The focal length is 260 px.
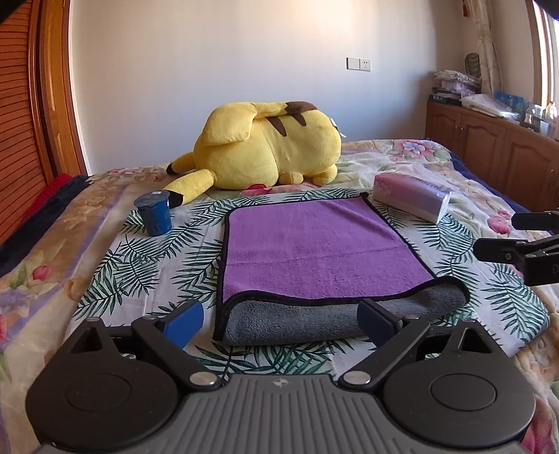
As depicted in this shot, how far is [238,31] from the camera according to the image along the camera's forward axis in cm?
114.6

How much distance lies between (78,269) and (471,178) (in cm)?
115.2

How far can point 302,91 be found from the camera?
1.417 meters

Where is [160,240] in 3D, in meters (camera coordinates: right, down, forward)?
(-0.208, -0.003, 0.413)

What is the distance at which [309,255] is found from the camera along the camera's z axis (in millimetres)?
360

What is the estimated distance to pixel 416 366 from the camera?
6.1 cm

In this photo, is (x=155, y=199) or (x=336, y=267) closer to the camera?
(x=336, y=267)

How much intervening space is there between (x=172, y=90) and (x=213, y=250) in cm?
141.4

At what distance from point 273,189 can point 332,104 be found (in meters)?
1.202

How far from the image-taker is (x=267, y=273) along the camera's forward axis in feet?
1.081

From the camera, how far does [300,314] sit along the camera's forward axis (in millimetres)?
252

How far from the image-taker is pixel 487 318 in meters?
0.239

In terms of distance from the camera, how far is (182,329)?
0.112 meters

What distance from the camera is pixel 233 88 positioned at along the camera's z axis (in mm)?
1354

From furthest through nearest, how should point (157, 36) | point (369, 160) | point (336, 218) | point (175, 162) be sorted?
point (157, 36), point (369, 160), point (175, 162), point (336, 218)

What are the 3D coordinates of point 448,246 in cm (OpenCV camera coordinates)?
(28.1, 0.7, 37.5)

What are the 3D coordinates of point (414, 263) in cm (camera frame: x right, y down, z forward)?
(18.8, 3.1, 33.6)

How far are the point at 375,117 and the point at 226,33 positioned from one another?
1115mm

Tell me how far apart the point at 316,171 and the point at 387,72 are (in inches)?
53.20

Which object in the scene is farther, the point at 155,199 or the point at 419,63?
the point at 419,63

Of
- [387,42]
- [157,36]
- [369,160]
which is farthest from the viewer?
[387,42]

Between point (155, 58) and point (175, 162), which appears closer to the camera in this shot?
point (175, 162)

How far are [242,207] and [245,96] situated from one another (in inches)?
47.94
